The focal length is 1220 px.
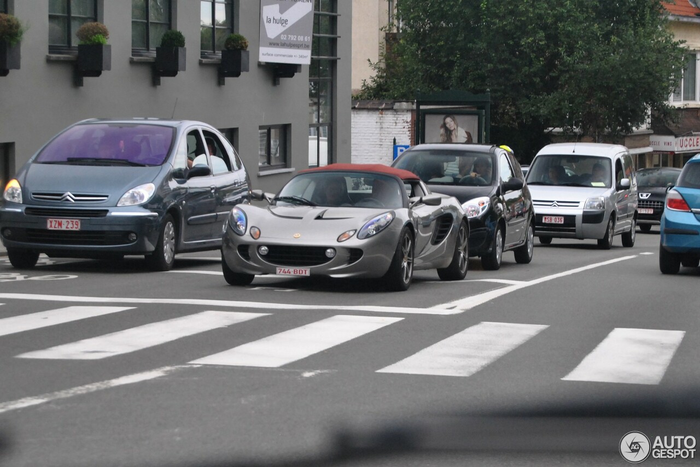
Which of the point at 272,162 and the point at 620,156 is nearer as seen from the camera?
the point at 620,156

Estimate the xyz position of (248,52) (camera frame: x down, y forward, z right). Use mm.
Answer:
(-4498, 30297, -2538)

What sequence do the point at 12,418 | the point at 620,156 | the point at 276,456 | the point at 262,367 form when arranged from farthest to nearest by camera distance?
the point at 620,156 > the point at 262,367 > the point at 12,418 > the point at 276,456

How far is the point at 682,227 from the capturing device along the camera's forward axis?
15.0 metres

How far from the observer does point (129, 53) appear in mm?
26172

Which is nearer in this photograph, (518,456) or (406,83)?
(518,456)

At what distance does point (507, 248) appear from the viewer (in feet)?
55.1

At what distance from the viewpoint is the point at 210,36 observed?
3045cm

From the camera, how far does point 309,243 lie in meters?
11.3

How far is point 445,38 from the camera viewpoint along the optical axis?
142 ft

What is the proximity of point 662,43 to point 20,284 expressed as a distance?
34.0 metres

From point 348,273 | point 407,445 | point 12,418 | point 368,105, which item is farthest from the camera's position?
point 368,105

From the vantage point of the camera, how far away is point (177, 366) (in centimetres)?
701

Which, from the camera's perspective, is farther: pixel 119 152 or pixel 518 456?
pixel 119 152

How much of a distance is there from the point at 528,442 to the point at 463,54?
4118 centimetres

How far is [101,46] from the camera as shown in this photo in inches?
926

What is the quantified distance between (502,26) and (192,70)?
15.3 m

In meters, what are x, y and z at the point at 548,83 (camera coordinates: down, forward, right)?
(-5.31, 43.22, 7.04)

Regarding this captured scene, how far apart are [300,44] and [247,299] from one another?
2387 cm

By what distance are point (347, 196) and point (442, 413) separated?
957 cm

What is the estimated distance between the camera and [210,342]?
26.2 feet

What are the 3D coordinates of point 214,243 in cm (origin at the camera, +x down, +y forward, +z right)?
(12, 1470, -164)

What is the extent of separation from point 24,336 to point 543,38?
113 feet
